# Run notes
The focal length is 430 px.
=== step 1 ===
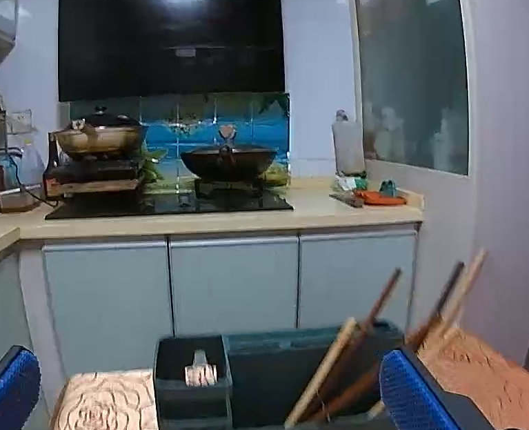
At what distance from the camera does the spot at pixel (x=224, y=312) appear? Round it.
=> 1.2 m
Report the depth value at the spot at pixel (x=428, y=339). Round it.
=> 0.3 m
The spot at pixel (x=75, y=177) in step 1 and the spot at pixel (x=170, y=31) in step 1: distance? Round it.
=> 0.7 m
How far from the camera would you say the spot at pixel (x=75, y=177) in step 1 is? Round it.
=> 1.2 m
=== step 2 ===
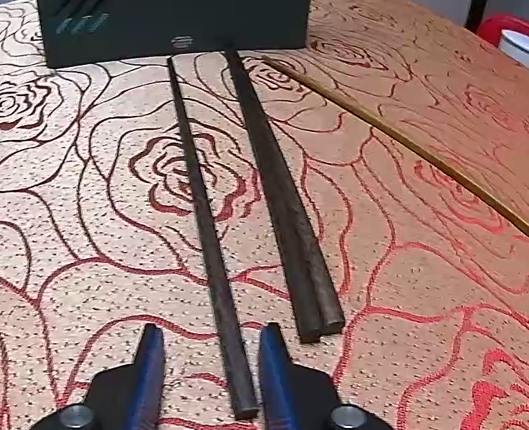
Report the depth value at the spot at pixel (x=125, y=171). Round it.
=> 0.2 m
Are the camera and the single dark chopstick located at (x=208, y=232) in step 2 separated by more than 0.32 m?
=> no
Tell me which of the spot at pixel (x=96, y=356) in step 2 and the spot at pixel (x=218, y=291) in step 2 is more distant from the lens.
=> the spot at pixel (x=218, y=291) in step 2
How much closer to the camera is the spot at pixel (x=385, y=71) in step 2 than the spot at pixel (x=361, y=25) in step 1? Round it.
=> 1.3 m
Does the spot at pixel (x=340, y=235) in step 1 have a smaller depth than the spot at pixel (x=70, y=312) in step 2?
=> no
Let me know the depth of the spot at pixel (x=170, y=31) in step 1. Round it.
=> 1.4 m
